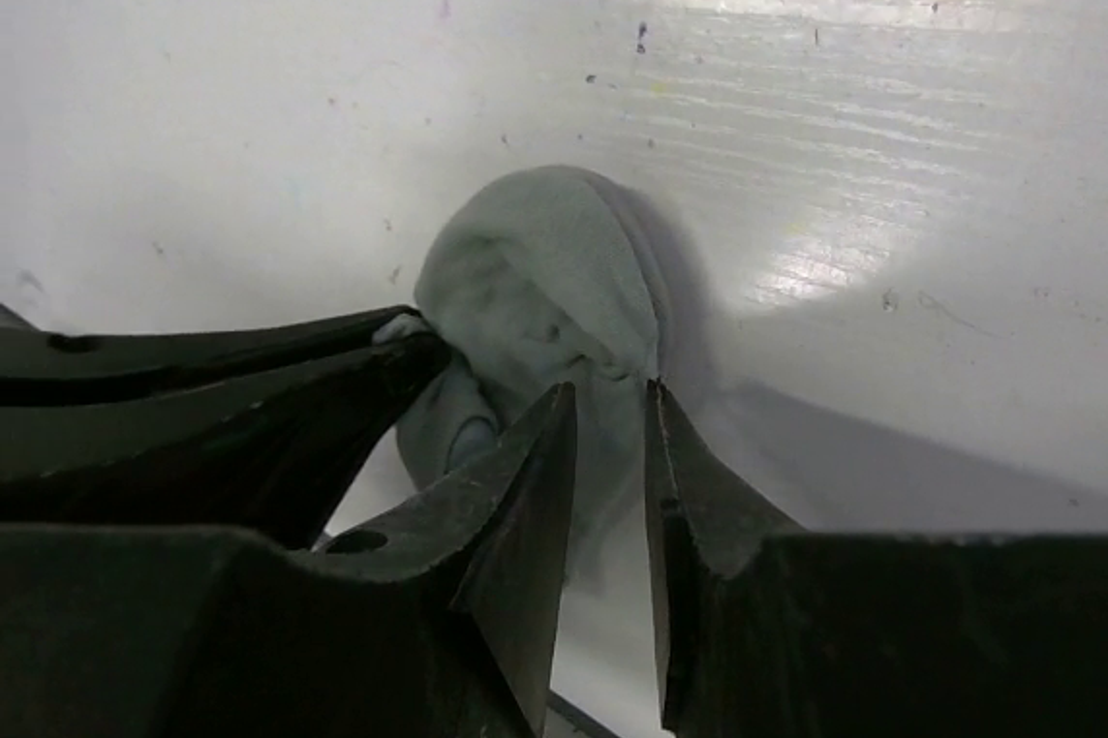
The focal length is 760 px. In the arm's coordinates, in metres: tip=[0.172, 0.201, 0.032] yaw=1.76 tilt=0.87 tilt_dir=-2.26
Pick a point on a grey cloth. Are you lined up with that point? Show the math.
Grey cloth: pixel (535, 285)
Going straight down, the gripper lands at: (685, 371)
Error right in the picture ≈ -0.033 m
Error up in the picture ≈ 0.019 m
Picture right, in the arm's axes = (cos(yaw), sin(yaw)) = (cos(1.76), sin(1.76)) = (-0.188, 0.982)
Picture up, in the arm's axes = (-sin(yaw), cos(yaw)) = (-0.982, -0.188)
Move = error right · picture right + error up · picture up = -0.033 · (-0.188, 0.982) + 0.019 · (-0.982, -0.188) = (-0.012, -0.036) m
Target = tip + move = (0.172, 0.201) + (-0.012, -0.036) = (0.160, 0.165) m
Length of the move = √((-0.012)² + (-0.036)²) = 0.038 m
Lined up (within 0.02 m)? 0.038 ≥ 0.02, so no
